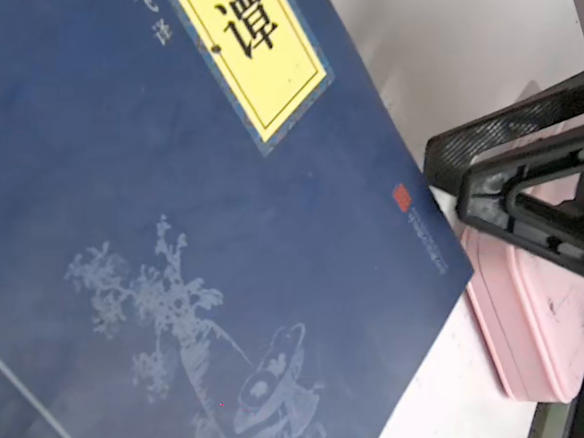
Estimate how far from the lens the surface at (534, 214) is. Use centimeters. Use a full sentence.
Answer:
Looking through the camera, the surface at (534, 214) is about 18.6 centimeters away.
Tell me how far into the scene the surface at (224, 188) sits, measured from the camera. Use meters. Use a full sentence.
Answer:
From where the picture was taken, the surface at (224, 188) is about 0.139 meters away.
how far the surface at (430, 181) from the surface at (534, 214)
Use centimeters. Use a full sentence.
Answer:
Between the surface at (430, 181) and the surface at (534, 214), the distance is 4.1 centimeters.
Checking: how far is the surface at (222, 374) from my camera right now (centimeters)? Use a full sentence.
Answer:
In this image, the depth of the surface at (222, 374) is roughly 13.1 centimeters.
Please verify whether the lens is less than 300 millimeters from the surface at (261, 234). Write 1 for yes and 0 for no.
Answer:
1
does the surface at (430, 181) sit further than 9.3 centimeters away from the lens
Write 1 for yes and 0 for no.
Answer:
1
